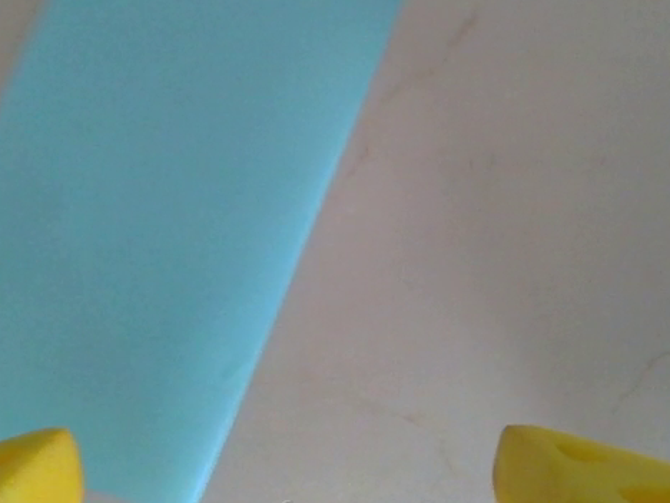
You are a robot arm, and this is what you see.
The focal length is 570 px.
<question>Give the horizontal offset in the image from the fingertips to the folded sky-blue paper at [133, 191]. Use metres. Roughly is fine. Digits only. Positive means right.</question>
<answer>-0.05</answer>
